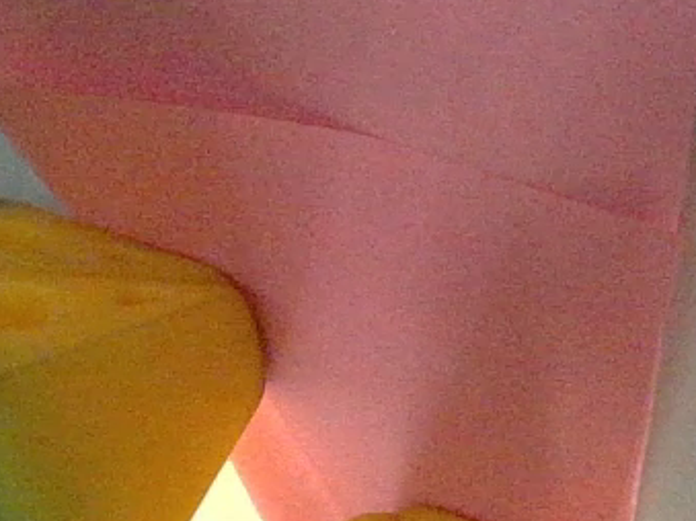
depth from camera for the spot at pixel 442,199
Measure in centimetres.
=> 7.8 cm
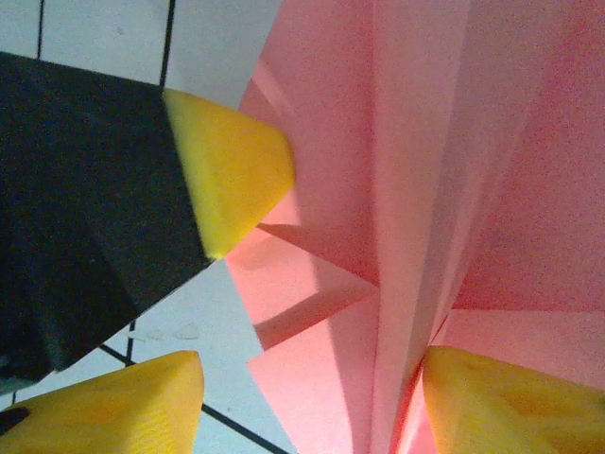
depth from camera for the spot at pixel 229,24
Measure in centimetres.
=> 14.6 cm
